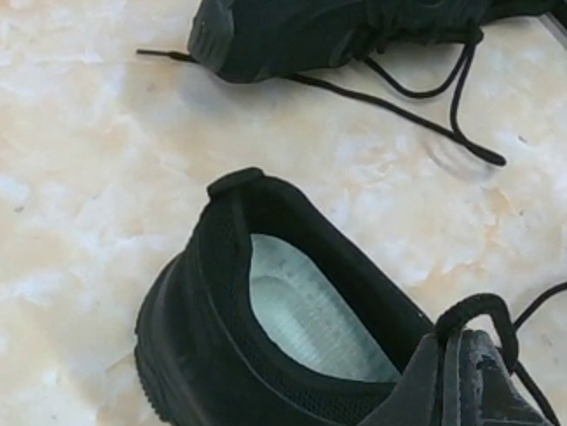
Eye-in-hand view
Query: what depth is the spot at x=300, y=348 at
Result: Approximately 310 millimeters.
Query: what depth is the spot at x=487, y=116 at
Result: Approximately 474 millimeters.
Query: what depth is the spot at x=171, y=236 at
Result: Approximately 392 millimeters.
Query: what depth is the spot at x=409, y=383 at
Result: Approximately 109 millimeters.
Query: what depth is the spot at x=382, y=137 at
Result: Approximately 451 millimeters.
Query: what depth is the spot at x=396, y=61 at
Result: Approximately 484 millimeters.
